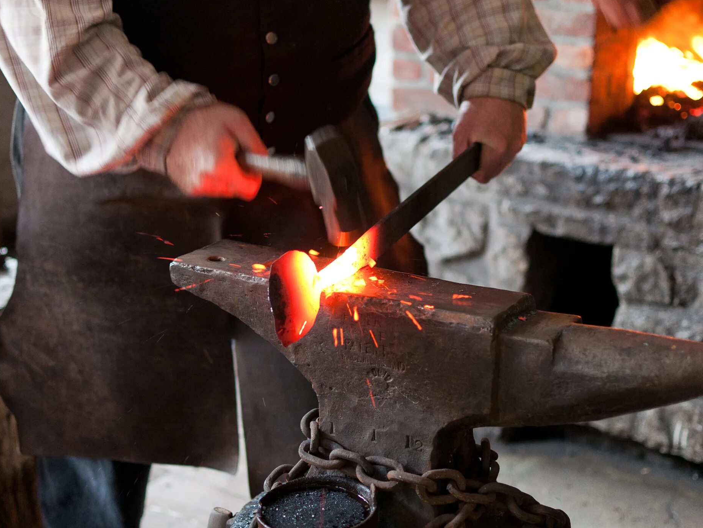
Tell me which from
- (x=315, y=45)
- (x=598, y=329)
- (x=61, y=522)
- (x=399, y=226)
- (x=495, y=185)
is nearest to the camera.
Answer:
(x=598, y=329)

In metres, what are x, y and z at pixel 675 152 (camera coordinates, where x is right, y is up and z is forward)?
(0.88, 0.30, 2.11)

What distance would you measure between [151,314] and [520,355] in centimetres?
82

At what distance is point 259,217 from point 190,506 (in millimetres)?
1206

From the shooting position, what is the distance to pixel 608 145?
220 cm

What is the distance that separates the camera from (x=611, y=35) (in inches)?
88.4

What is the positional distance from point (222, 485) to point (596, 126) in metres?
1.56

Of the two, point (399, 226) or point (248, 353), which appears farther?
point (248, 353)

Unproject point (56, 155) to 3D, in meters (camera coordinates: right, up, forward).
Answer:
(-0.47, 0.17, 1.23)

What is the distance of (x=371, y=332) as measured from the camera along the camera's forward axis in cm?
94

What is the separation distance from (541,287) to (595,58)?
26.6 inches

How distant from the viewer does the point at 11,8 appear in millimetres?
1146

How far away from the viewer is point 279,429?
1.53 metres

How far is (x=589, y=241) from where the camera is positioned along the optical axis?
2.13 metres

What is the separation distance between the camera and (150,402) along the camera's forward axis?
5.02ft

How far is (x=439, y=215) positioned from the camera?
94.1 inches

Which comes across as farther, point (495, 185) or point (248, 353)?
point (495, 185)

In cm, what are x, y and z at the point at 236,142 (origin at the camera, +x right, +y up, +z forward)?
(-17, 18, 112)

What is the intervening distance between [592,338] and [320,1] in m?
0.78

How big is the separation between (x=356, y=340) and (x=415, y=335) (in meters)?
0.08

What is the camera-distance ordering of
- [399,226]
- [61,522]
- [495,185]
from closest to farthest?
1. [399,226]
2. [61,522]
3. [495,185]

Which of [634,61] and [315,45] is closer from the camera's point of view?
[315,45]

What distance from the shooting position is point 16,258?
1.59 metres
